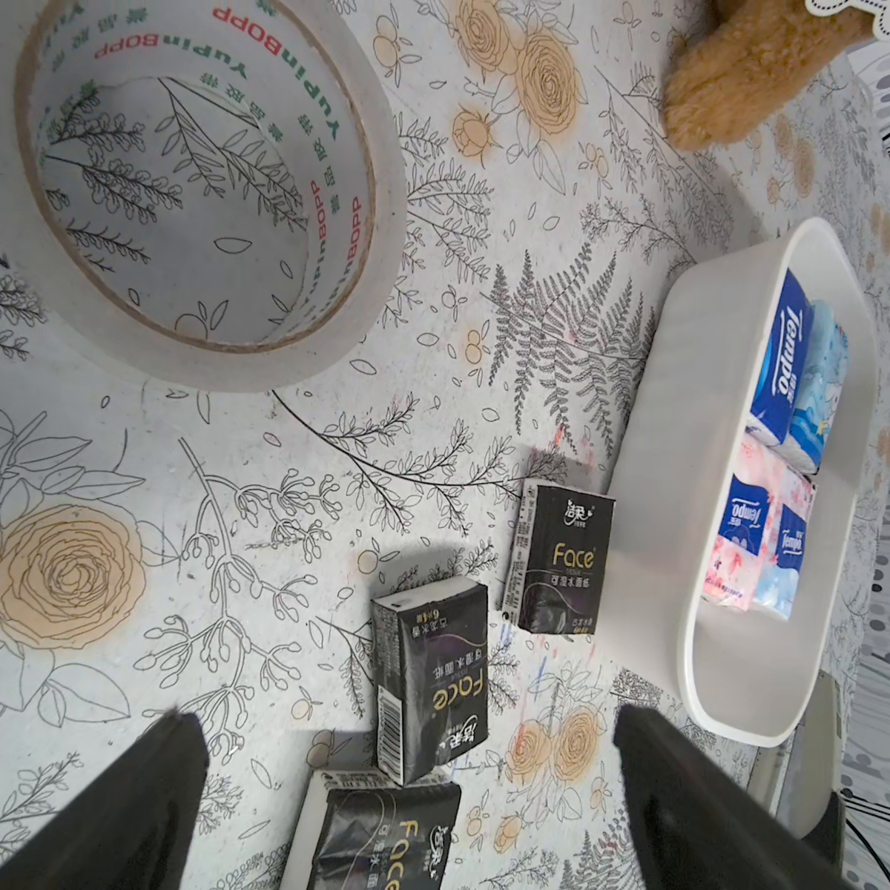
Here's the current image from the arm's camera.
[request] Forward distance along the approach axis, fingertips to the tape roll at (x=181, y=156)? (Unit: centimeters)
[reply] 10.8 cm.
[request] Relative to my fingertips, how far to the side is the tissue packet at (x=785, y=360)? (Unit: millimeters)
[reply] 189 mm to the right.
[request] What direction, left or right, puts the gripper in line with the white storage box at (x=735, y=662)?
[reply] Right.
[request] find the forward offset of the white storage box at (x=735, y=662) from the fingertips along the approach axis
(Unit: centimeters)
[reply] 15.9 cm.
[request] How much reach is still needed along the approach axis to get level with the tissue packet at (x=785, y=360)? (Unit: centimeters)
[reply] 17.5 cm.
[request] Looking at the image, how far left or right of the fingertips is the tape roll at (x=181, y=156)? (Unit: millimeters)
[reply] 65 mm to the left.
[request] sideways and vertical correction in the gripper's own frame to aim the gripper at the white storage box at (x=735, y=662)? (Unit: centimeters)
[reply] 20.8 cm to the right, 16.4 cm down.
